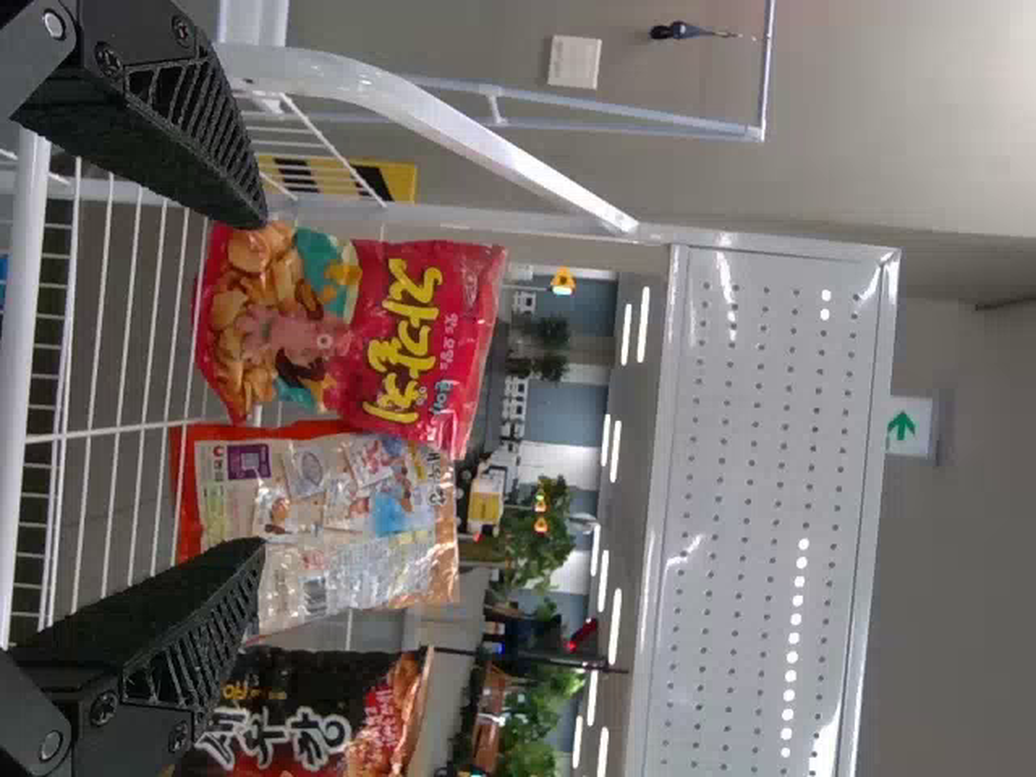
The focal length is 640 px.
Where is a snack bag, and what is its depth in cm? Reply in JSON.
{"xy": [368, 331], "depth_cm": 45.2}
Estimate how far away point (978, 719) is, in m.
2.18
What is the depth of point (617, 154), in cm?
153.7
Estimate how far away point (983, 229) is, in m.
1.48
